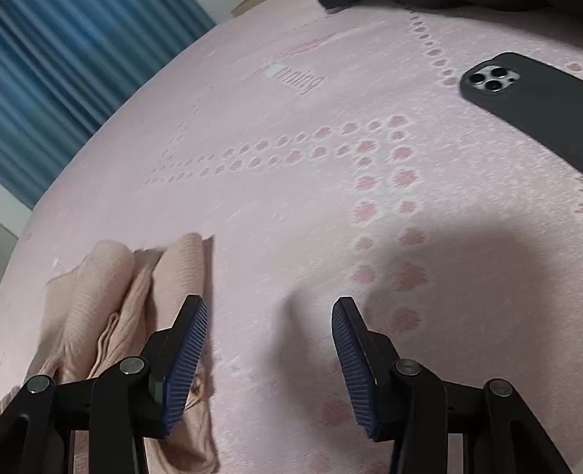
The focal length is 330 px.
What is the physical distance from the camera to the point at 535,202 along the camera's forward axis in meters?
0.143

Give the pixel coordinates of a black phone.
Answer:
(553, 116)

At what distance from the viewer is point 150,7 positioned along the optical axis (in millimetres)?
1533

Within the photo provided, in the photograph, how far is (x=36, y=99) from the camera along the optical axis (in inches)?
59.29

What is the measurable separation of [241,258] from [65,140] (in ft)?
7.278

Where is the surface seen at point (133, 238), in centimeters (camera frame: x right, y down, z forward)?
(-19.4, 0.3, 37.2)

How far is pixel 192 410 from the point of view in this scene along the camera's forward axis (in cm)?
18.1

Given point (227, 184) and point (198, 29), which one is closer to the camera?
point (227, 184)

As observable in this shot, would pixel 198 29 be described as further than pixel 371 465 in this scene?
Yes

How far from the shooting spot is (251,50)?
2.030ft

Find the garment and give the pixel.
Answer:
(135, 301)

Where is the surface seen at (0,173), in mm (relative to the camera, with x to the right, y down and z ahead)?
(-2068, -429, 1610)

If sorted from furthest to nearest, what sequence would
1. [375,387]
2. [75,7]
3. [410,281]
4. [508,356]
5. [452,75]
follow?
[75,7]
[452,75]
[410,281]
[508,356]
[375,387]

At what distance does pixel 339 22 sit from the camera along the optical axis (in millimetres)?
460

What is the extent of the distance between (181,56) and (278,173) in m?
1.241

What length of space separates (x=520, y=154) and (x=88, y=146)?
58.31 inches

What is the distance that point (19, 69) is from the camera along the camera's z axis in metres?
1.333

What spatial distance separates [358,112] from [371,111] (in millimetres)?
14

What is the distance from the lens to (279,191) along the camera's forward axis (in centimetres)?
27.2
